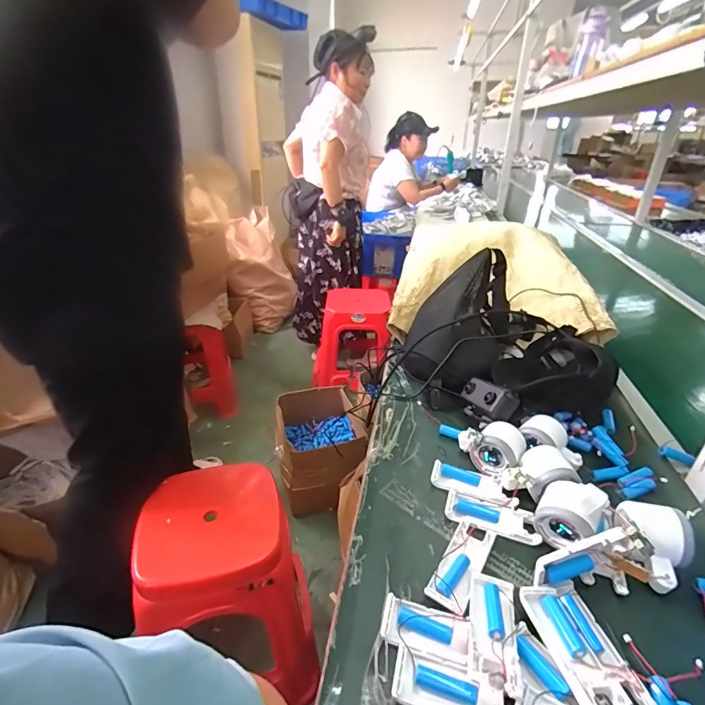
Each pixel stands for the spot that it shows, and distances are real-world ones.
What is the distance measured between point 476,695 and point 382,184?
2.310 m

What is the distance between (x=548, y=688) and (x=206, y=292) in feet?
4.821

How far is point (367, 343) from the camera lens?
196.4 cm

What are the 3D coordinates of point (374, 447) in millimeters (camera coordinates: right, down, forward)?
(31, 134, 583)

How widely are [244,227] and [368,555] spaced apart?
7.302 feet

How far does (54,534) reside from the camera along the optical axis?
93.9 cm

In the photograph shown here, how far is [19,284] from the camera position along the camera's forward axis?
2.144 feet

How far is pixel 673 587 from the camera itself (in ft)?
1.285

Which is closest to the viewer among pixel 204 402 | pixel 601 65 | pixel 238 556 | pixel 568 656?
pixel 568 656

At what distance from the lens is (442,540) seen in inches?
17.92

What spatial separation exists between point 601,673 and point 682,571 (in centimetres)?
16.2

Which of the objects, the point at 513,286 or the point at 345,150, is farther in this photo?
the point at 345,150

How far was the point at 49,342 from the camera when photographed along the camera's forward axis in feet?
2.329

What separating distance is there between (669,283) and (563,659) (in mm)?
2379

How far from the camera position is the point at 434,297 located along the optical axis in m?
0.847

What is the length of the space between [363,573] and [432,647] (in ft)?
0.299

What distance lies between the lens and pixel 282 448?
1293 millimetres

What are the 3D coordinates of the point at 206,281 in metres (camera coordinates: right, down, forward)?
(-0.535, -0.259, 1.497)

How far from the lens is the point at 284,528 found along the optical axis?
81.0 cm

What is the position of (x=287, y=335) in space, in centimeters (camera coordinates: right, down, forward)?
(-36.7, -9.6, 231.5)

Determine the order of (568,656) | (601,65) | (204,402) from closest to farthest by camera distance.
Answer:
(568,656) < (601,65) < (204,402)

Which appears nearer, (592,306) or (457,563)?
(457,563)

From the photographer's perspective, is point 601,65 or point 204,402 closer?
point 601,65
